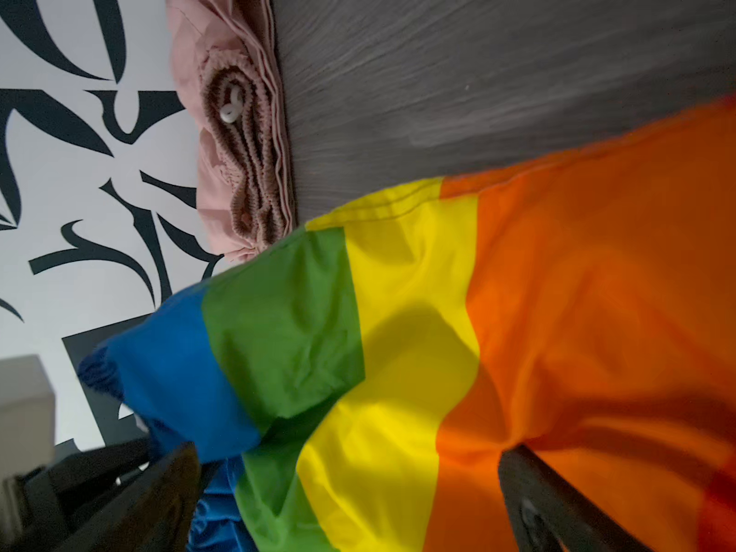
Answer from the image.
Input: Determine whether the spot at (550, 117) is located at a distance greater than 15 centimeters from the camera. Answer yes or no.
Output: No.
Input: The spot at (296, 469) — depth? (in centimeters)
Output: ~14 centimeters.
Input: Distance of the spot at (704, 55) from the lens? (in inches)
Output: ~3 inches.
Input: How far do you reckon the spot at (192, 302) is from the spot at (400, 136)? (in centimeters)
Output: ~12 centimeters.
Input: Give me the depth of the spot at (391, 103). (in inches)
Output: ~6 inches.
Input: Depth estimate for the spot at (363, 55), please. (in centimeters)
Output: ~16 centimeters.
